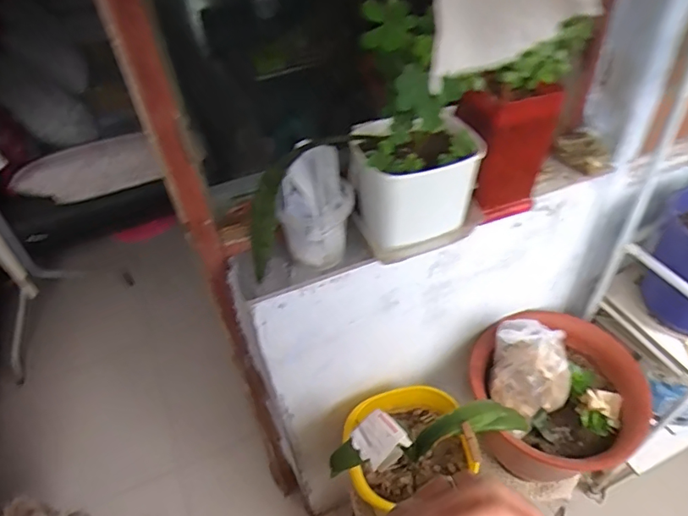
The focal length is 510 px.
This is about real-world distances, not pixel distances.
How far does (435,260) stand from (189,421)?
1.23 metres

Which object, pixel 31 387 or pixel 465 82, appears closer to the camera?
pixel 465 82

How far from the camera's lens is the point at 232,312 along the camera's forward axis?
85.7 centimetres

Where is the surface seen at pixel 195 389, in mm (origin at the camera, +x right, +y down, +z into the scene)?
(-511, 452, 1739)

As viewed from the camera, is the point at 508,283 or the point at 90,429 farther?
the point at 90,429

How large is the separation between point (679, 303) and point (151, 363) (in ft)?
5.05

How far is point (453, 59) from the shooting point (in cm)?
33.2

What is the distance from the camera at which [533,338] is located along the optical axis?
2.950 feet

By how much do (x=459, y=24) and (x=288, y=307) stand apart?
1.723ft

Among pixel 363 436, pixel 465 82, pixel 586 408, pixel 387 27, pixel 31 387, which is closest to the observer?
pixel 387 27

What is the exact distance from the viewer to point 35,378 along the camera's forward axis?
1.61 metres

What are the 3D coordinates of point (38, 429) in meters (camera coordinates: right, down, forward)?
(-0.947, 0.531, 1.570)

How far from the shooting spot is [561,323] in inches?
42.68

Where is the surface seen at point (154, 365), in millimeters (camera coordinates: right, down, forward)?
(-650, 367, 1737)

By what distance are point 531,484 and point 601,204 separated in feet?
1.98

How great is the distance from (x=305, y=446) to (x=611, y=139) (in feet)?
2.74

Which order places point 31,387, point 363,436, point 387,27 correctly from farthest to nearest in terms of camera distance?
point 31,387 > point 363,436 > point 387,27

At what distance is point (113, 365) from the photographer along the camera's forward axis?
1710mm

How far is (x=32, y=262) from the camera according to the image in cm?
166.3

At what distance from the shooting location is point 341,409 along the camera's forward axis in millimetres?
1026

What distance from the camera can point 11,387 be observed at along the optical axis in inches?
61.39

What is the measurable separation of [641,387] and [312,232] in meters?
0.74

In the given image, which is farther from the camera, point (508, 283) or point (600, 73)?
point (508, 283)
